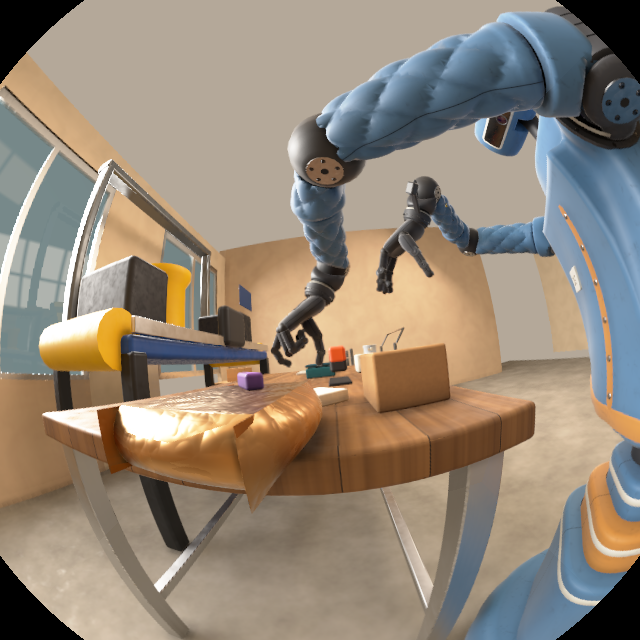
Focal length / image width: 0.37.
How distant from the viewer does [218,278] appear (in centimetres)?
428.1

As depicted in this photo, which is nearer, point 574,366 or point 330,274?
point 330,274

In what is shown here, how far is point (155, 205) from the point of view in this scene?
1717mm

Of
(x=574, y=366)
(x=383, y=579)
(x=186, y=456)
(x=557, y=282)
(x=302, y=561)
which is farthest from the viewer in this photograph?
(x=557, y=282)

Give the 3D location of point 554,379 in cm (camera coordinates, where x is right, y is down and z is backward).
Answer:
(341.8, 86.7, -221.5)

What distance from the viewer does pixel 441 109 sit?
0.122 meters

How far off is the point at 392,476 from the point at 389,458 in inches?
0.85

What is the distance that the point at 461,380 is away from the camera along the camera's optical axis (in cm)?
401.7

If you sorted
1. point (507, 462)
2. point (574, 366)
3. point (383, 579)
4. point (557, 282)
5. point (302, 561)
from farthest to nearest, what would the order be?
point (557, 282)
point (574, 366)
point (507, 462)
point (302, 561)
point (383, 579)

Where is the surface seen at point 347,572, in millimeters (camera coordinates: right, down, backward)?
(105, 965, -543)

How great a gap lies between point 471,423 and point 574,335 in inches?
271.33

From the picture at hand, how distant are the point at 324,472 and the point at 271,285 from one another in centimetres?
447.9

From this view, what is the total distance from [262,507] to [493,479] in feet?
4.492

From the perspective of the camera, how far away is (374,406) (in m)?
0.345

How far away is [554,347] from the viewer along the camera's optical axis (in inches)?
165.28

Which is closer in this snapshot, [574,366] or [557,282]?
[574,366]

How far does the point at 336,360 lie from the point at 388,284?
1.016 ft

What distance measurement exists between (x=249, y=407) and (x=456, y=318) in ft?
16.047

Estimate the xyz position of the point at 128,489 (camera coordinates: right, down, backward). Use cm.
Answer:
(-135.7, 120.1, -99.7)

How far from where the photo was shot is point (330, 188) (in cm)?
25.6

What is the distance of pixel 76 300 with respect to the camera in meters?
0.911

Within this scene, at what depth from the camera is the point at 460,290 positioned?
429.0 centimetres

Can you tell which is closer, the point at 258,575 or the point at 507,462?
the point at 258,575
